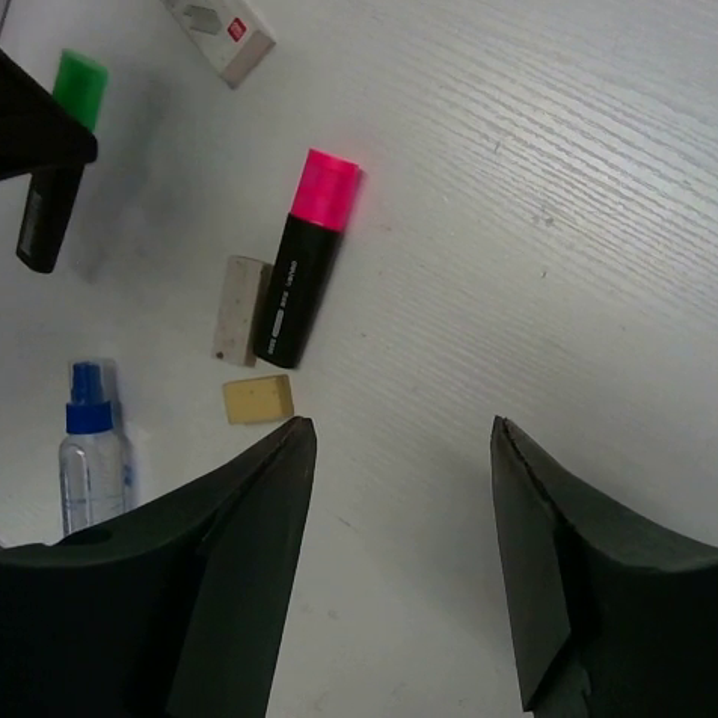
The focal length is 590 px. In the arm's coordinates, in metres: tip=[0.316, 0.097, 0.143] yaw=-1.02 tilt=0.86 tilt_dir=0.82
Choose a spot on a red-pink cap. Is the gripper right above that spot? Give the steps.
Red-pink cap: at (328, 189)
Where the gripper would land: (496, 382)
Offset right in the image ≈ -0.077 m
Offset up in the image ≈ 0.089 m
Image right, in the arm's axes = (cos(yaw), sin(yaw)) = (cos(-1.02), sin(-1.02)) = (0.523, -0.852)
Image up, in the arm's axes = (-sin(yaw), cos(yaw)) = (0.852, 0.523)
Move = offset right * image right + offset up * image up = -0.077 * (0.523, -0.852) + 0.089 * (0.852, 0.523) = (0.036, 0.112) m
Target = tip + move = (0.316, 0.097) + (0.036, 0.112) = (0.352, 0.209) m
Distance to move = sqrt(0.036^2 + 0.112^2) = 0.118 m
Lined up (within 0.02 m)? 0.118 >= 0.02, so no
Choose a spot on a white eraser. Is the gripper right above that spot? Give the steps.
White eraser: at (220, 23)
Where the gripper would land: (496, 382)
Offset right in the image ≈ -0.131 m
Offset up in the image ≈ 0.169 m
Image right, in the arm's axes = (cos(yaw), sin(yaw)) = (cos(-1.02), sin(-1.02)) = (0.523, -0.852)
Image up, in the arm's axes = (-sin(yaw), cos(yaw)) = (0.852, 0.523)
Move = offset right * image right + offset up * image up = -0.131 * (0.523, -0.852) + 0.169 * (0.852, 0.523) = (0.075, 0.200) m
Target = tip + move = (0.316, 0.097) + (0.075, 0.200) = (0.391, 0.297) m
Distance to move = sqrt(0.075^2 + 0.200^2) = 0.214 m
Lined up (within 0.02 m)? 0.214 >= 0.02, so no
